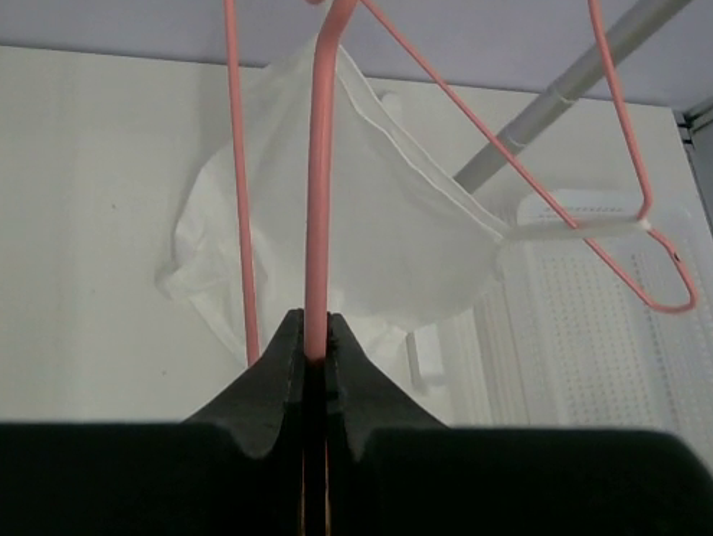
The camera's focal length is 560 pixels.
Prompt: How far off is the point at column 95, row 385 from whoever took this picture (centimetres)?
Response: The point at column 95, row 385 sits about 51.9 centimetres away.

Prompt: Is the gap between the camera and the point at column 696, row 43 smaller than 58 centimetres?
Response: no

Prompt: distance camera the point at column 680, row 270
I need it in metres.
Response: Approximately 0.713 metres.

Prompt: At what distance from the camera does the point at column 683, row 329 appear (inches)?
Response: The point at column 683, row 329 sits about 29.6 inches away.

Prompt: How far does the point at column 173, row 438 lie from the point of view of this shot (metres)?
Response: The camera is 0.033 metres from the point at column 173, row 438.

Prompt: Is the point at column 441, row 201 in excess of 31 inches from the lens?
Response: no

